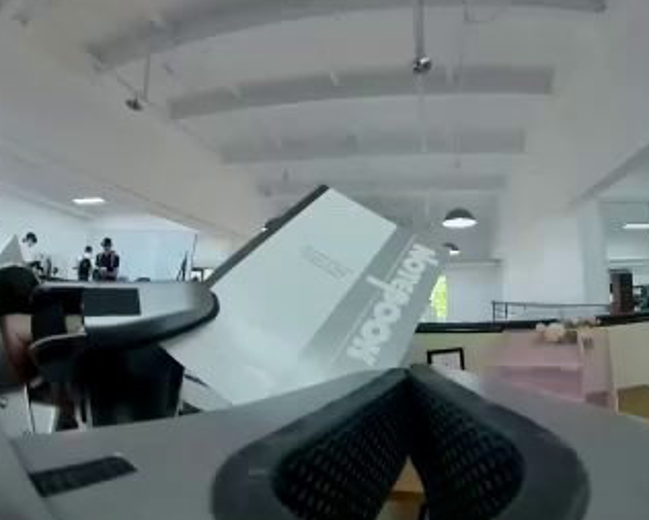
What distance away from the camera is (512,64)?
8.517ft

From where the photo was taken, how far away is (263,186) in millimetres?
6350

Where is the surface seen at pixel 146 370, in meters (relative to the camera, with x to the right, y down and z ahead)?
(-0.112, 0.070, 0.191)

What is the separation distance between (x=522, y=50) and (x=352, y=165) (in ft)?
11.062

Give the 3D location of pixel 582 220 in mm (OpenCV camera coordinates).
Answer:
(3083, -394, 2897)

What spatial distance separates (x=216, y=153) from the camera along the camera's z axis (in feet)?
17.564

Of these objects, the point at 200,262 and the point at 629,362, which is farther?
the point at 200,262

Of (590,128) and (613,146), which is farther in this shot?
(590,128)

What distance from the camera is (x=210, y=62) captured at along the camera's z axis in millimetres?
3351

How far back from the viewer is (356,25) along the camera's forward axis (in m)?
2.545

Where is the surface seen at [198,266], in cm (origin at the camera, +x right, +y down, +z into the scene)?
(-256.5, 15.8, 643.5)

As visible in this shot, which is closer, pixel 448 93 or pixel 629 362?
pixel 629 362

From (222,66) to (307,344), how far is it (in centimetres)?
420.7

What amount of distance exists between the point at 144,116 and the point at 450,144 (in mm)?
4822

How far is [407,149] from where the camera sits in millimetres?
4569

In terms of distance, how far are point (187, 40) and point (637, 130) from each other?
4200 millimetres

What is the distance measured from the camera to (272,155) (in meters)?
5.218

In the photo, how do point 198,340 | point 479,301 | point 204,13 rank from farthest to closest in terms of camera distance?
point 479,301 > point 204,13 > point 198,340

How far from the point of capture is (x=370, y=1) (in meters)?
2.101

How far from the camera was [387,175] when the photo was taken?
5.432 meters

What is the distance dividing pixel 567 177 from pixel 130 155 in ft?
20.062

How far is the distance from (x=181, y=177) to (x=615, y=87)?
241.20 inches

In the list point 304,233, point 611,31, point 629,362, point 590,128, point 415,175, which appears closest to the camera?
point 304,233
